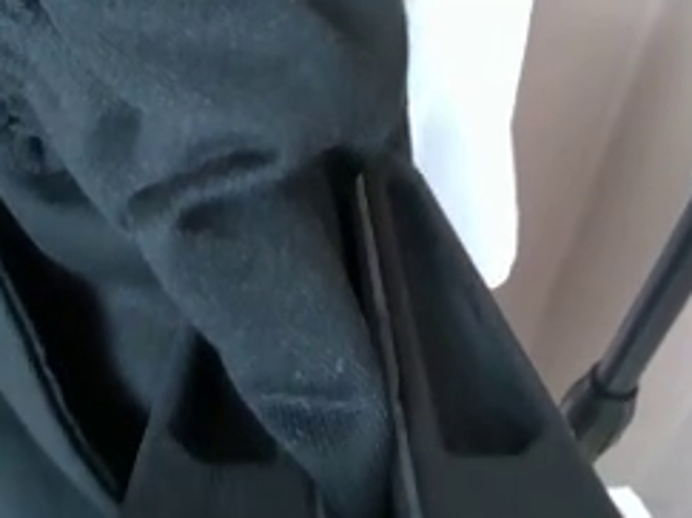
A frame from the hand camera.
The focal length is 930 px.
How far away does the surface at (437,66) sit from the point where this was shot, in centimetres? 57.4 centimetres
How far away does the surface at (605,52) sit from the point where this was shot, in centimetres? 82.1 centimetres
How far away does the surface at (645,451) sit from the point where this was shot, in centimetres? 114.0 centimetres
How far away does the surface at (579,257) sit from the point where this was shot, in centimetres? 101.4 centimetres
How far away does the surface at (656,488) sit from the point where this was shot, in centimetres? 118.8 centimetres
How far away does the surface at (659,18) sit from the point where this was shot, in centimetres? 76.5 centimetres
